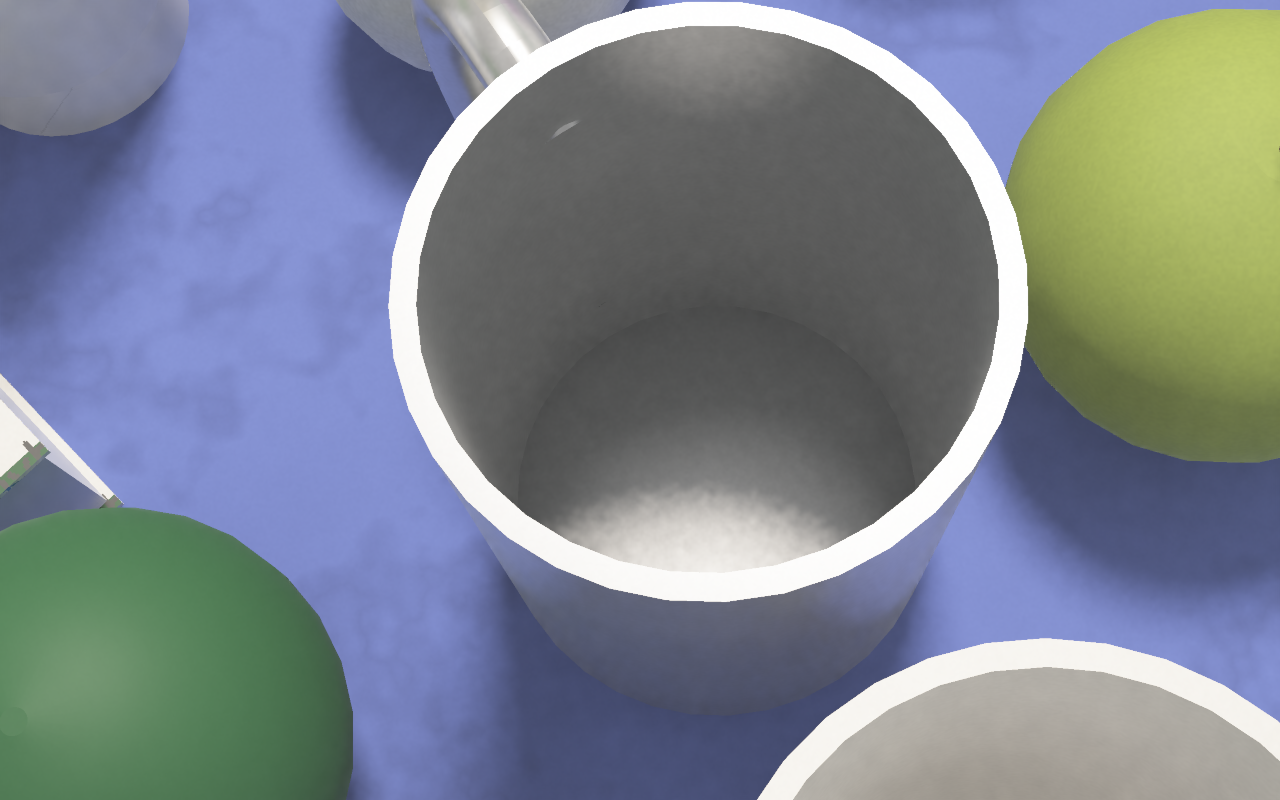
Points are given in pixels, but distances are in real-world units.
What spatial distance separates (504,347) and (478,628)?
54 mm

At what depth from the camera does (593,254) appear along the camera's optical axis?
0.832 feet

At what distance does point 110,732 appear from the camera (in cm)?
21.2

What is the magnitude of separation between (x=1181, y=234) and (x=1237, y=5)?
0.300 ft

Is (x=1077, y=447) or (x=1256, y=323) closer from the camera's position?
(x=1256, y=323)

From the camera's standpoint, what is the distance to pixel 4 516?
265 millimetres

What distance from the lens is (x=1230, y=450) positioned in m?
0.249

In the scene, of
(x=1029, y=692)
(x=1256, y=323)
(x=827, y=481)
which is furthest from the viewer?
(x=827, y=481)

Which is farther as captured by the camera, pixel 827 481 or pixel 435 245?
pixel 827 481

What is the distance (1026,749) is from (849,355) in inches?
3.33

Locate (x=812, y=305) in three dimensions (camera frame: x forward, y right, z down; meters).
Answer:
(0.276, 0.027, -0.015)

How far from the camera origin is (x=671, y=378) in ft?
0.936

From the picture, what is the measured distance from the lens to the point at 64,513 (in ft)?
0.785

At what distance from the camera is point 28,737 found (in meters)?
0.211

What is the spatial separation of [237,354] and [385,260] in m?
0.029

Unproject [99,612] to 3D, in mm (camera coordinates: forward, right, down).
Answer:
(219, -67, 26)

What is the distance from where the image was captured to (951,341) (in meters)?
0.226

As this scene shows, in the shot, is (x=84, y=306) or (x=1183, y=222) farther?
(x=84, y=306)

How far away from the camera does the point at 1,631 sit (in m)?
0.217

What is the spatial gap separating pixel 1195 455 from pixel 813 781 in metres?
0.095

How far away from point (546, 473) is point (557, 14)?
7.2 cm

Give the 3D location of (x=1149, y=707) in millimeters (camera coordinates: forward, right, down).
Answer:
(190, 55, 33)

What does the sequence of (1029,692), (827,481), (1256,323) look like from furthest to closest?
1. (827,481)
2. (1256,323)
3. (1029,692)
